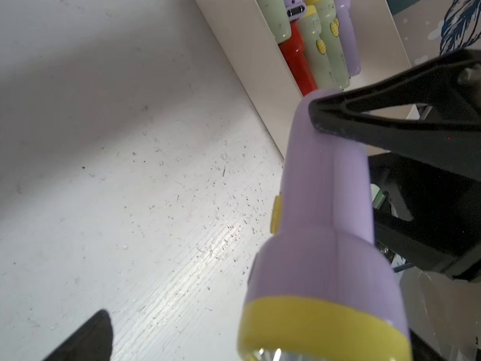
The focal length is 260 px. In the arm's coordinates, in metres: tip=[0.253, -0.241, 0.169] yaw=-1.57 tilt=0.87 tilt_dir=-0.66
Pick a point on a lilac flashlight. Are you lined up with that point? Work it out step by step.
Lilac flashlight: at (322, 200)
Going straight down, the gripper lands at: (131, 264)
Gap right in the image ~ 0.017 m
Gap up in the image ~ 0.039 m
Image right, in the arm's axes = (cos(yaw), sin(yaw)) = (cos(-1.57), sin(-1.57)) = (0.001, -1.000)
Image up, in the arm's axes = (-sin(yaw), cos(yaw)) = (1.000, 0.001)
Move = gap right * image right + gap up * image up = 0.017 * (0.001, -1.000) + 0.039 * (1.000, 0.001) = (0.039, -0.017) m
Target = tip + move = (0.253, -0.241) + (0.039, -0.017) = (0.292, -0.258) m
Distance to move = sqrt(0.039**2 + (-0.017)**2) = 0.043 m
Lined up (within 0.02 m)? 0.043 >= 0.02, so no
